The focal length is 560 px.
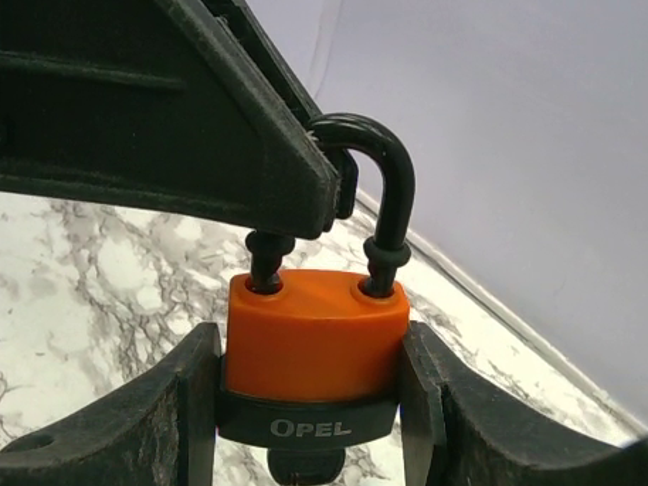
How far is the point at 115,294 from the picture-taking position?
1.714ft

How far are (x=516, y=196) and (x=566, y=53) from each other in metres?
0.165

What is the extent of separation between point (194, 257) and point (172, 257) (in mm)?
24

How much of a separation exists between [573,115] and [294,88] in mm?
560

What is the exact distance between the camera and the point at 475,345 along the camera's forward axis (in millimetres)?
617

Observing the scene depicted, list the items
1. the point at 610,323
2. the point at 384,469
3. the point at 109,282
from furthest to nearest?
the point at 610,323
the point at 109,282
the point at 384,469

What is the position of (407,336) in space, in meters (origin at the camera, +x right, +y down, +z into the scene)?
(0.019, 0.022, 0.128)

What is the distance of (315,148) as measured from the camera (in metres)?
0.106

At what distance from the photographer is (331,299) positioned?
0.128 meters

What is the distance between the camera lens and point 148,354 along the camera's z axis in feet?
1.560

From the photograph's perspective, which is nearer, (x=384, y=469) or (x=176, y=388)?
(x=176, y=388)

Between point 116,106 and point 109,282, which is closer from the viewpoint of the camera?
point 116,106

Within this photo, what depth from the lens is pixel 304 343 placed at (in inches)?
4.86

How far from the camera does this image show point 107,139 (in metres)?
0.109

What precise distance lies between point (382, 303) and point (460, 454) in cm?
5.4

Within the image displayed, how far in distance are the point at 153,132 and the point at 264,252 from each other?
0.109ft

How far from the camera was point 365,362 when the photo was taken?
127 millimetres

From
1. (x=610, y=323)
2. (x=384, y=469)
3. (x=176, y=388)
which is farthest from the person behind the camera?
(x=610, y=323)

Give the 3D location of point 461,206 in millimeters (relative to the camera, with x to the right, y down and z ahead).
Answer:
(178, -48, 723)

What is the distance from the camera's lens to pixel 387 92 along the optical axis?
0.777m

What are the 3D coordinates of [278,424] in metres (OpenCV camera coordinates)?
(-0.010, 0.042, 0.127)

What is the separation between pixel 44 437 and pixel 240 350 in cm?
5.3

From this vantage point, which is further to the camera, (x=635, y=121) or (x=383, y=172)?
(x=635, y=121)
